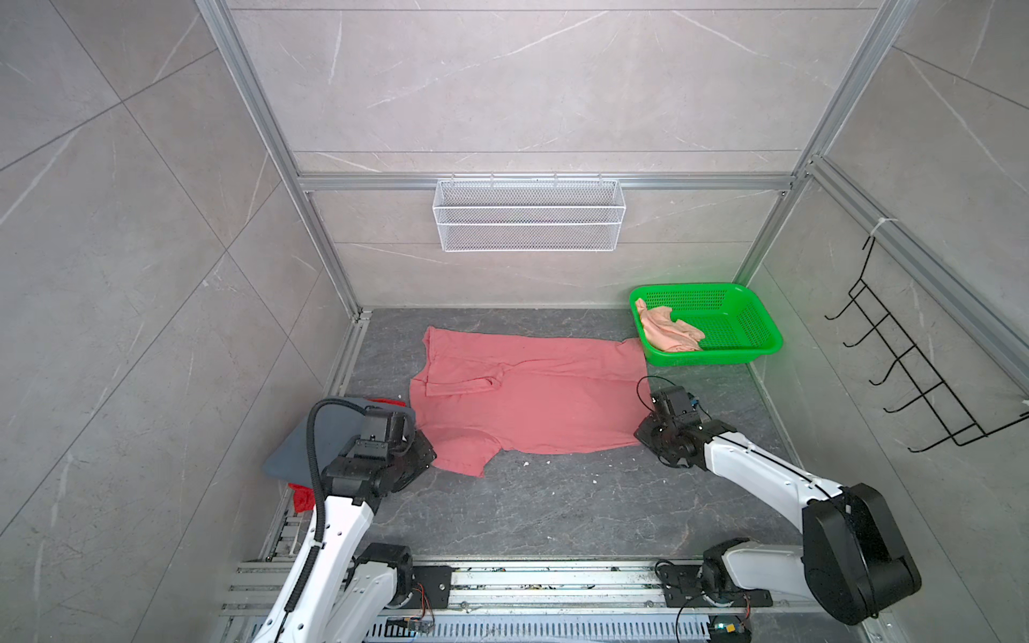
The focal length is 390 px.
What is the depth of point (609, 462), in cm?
91.5
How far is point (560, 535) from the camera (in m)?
0.81
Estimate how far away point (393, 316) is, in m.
1.22
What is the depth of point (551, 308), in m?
1.23
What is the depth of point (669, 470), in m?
0.91
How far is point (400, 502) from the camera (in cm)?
85.8
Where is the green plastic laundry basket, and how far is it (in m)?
(677, 325), 1.133 m
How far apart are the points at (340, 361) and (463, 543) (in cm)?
65.6
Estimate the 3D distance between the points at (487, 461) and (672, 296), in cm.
72.6
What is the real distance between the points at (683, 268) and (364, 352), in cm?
96.6
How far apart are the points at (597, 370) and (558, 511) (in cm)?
39.4
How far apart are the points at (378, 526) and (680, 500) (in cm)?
65.7
